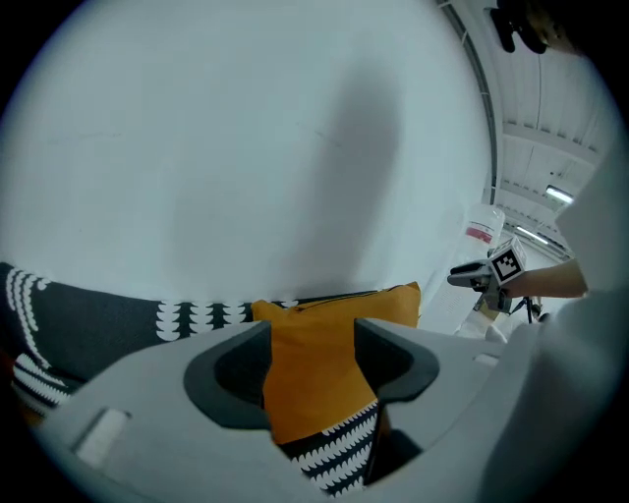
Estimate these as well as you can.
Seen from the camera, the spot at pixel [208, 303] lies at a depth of 267 mm.
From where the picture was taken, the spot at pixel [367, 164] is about 311 mm away.
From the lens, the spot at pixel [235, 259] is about 266 mm away.
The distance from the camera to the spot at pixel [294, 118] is 206 mm.
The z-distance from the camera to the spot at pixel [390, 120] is 285 mm.
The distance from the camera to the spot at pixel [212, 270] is 252 mm.
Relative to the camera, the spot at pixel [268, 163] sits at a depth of 224 mm.
